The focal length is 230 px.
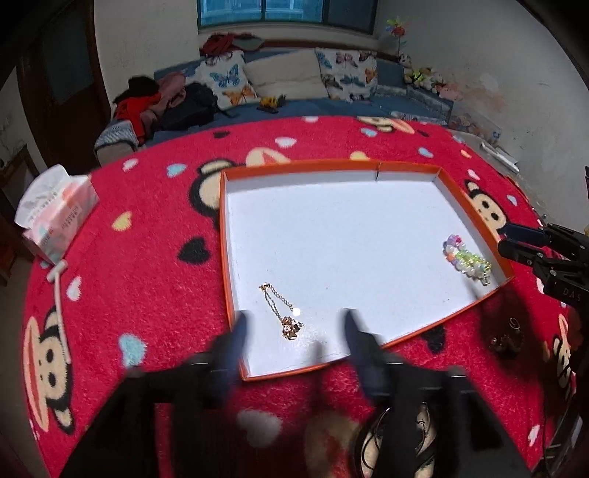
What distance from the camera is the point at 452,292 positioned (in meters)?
0.183

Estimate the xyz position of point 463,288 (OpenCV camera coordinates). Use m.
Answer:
(0.175, 0.035, 0.186)

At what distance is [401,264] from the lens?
0.644 feet

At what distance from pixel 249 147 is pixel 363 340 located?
29.5cm

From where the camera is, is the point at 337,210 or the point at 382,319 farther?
the point at 337,210

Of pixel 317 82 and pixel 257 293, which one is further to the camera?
pixel 317 82

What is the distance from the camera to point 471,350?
150 millimetres

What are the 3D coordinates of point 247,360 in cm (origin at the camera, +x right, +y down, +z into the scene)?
(-3.3, 7.3, 14.2)

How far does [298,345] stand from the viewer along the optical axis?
5.96 inches

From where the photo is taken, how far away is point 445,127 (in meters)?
1.339

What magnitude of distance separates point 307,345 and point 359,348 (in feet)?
0.228

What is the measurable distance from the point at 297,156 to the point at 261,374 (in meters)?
0.262

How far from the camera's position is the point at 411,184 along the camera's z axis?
0.269 m

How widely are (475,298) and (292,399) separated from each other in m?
0.205

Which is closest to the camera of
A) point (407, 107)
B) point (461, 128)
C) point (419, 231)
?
point (419, 231)

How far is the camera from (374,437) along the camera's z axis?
0.111 metres

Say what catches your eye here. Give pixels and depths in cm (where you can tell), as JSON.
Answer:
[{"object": "tissue box", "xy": [55, 213]}, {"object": "pendant", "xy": [289, 329], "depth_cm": 15.8}, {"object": "orange-rimmed tray", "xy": [331, 163], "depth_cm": 23.3}, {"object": "bracelet", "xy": [465, 259]}]

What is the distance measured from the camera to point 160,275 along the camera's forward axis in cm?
17.7
